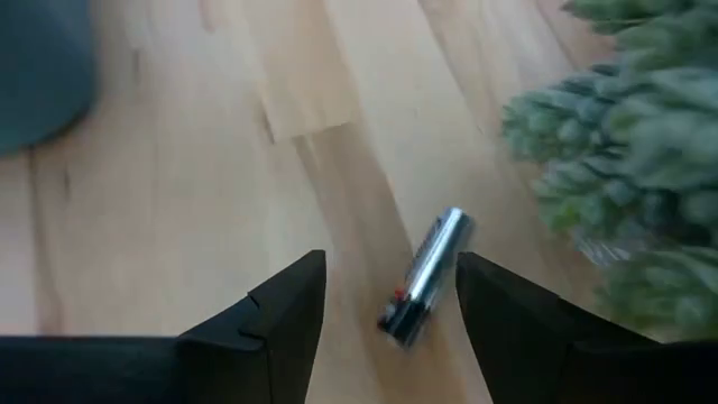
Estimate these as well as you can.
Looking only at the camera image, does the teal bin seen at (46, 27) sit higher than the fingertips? Yes.
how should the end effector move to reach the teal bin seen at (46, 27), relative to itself 4.5 inches left; 2.8 inches up; 1.3 inches forward.
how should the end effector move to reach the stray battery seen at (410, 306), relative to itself 0.2 inches right; 0.8 inches down; 0.4 inches forward.
